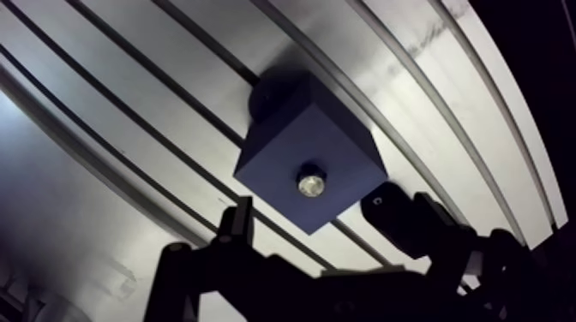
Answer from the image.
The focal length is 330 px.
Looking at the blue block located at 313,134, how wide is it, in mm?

108 mm

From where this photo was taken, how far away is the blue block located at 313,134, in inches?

7.8 in

